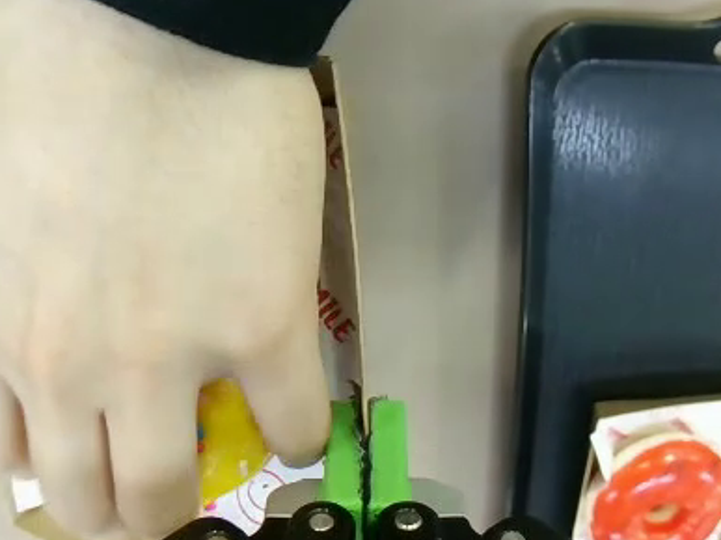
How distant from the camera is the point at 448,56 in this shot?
312 millimetres

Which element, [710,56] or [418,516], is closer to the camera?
[418,516]

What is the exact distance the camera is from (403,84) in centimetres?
31.7

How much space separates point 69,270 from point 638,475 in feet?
1.060

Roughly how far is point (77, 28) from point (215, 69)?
0.097 ft

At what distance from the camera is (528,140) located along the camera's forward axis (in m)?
0.298

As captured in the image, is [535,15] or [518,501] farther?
[518,501]

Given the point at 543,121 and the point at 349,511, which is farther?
the point at 543,121

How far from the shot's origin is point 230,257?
13.8 centimetres

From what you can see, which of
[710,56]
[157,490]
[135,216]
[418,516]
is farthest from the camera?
[710,56]

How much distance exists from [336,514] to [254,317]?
0.168 ft

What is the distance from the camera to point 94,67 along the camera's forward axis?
0.122 meters

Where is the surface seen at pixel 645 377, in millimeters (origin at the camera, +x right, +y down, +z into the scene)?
(163, 62, 361)

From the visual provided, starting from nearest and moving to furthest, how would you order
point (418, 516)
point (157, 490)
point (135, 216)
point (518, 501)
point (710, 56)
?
point (418, 516), point (135, 216), point (157, 490), point (710, 56), point (518, 501)

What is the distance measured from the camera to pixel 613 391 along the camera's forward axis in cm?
36.5

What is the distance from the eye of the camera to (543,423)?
0.372 metres

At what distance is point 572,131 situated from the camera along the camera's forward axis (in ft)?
1.039

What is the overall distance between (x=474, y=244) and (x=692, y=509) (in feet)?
0.690

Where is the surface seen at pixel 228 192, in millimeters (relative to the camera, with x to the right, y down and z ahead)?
(-27, -16, 134)

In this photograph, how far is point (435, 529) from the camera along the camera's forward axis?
10.0cm

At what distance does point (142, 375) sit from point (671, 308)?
30.0cm

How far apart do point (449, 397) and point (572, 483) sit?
99 millimetres

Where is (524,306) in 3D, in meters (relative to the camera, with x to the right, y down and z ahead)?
(0.080, 0.018, 0.323)
